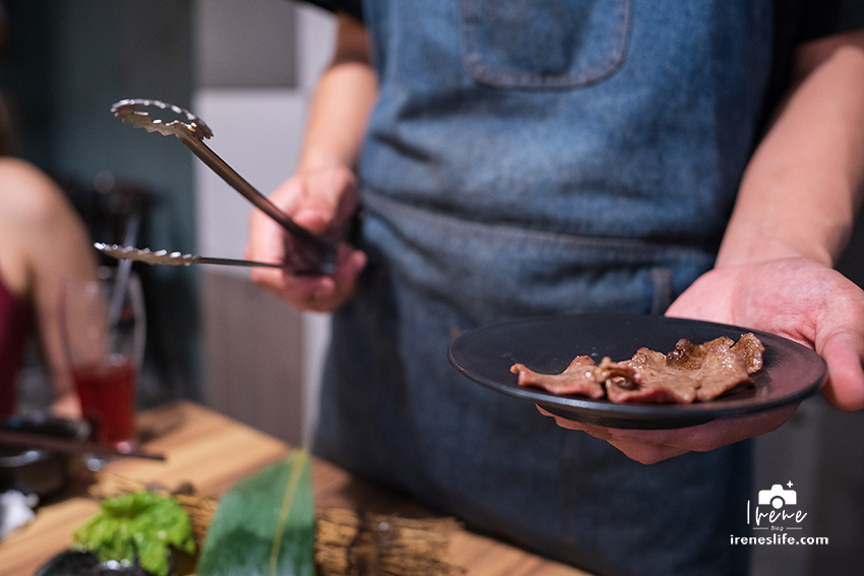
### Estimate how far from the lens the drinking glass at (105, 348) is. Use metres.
0.797 metres

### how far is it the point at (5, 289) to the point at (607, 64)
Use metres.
0.651 metres

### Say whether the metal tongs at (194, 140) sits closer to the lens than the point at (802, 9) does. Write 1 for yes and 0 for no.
1

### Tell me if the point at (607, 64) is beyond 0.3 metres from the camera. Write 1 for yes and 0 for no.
1

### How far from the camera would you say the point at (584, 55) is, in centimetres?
65.4 centimetres

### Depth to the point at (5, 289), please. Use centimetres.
87.3 centimetres

